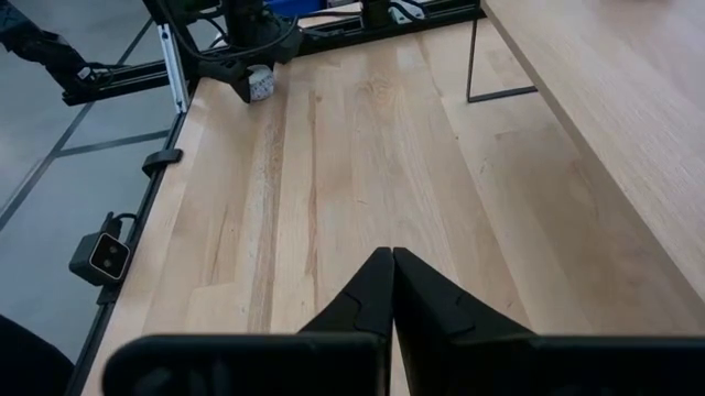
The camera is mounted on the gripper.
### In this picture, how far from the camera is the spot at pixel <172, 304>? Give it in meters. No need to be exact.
0.38

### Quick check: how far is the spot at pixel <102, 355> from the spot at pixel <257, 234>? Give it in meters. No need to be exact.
0.19

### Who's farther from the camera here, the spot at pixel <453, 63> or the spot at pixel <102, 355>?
spot at pixel <453, 63>

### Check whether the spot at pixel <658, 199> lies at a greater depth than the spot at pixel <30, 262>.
no

